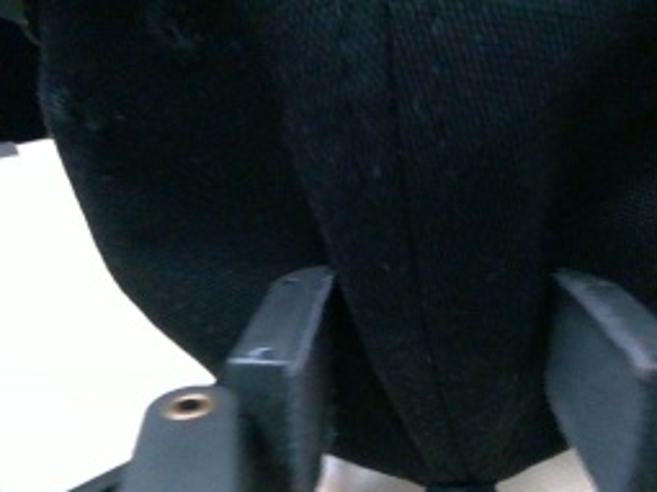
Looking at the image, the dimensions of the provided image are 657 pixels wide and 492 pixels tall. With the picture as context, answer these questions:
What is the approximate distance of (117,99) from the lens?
93 mm

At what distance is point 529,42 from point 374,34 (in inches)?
0.73

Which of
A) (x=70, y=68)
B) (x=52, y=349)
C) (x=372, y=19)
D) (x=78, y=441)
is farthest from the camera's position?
(x=52, y=349)

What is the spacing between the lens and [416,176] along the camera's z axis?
2.88 inches

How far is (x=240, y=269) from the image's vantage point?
106 millimetres

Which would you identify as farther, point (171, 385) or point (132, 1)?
point (171, 385)

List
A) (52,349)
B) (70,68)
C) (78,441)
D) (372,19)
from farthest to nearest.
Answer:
1. (52,349)
2. (78,441)
3. (70,68)
4. (372,19)

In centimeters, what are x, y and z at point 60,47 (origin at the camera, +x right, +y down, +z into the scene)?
(-4.1, -3.1, 9.2)

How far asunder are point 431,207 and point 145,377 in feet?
0.767

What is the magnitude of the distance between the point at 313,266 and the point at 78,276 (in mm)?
306

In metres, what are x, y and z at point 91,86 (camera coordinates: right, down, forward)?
(-0.037, -0.025, 0.093)

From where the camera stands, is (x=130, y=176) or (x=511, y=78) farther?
(x=130, y=176)

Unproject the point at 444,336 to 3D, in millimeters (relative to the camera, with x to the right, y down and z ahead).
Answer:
(18, 14, 87)

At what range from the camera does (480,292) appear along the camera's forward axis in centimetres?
8.3

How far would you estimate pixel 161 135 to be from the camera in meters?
0.095

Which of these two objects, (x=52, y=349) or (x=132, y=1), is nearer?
(x=132, y=1)

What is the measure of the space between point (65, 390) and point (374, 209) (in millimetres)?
244

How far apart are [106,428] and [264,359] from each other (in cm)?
20.7

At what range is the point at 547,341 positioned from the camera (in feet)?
0.307

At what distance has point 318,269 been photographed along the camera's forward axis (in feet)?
0.327

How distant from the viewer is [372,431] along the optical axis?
0.387 ft

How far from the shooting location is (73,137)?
3.86 inches

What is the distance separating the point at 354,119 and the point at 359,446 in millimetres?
81
